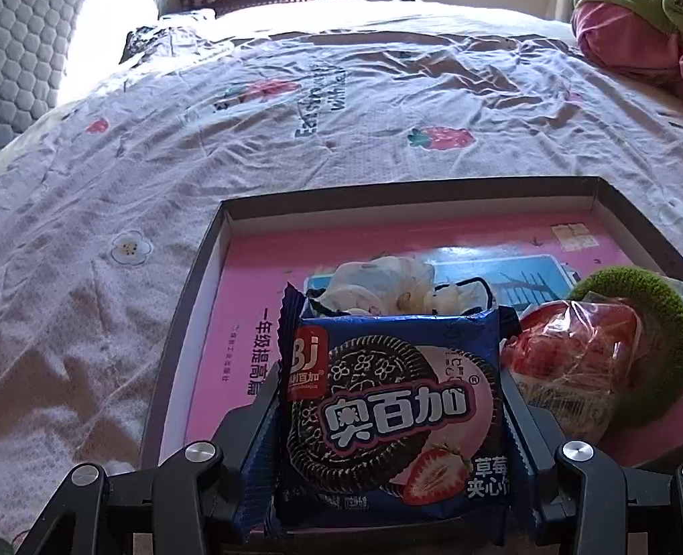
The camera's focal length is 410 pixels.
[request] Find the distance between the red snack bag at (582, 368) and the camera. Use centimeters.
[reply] 12.2 centimetres from the camera.
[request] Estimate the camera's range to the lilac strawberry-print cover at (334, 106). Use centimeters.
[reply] 46.8 centimetres from the camera.
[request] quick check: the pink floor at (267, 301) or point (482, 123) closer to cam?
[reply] the pink floor at (267, 301)
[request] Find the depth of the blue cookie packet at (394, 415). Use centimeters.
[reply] Estimated at 9.2 centimetres.
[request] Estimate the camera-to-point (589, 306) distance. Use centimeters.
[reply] About 14.1 centimetres from the camera.
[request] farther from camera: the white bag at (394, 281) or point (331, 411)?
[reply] The white bag at (394, 281) is farther.
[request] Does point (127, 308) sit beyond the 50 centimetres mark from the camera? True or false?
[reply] False.
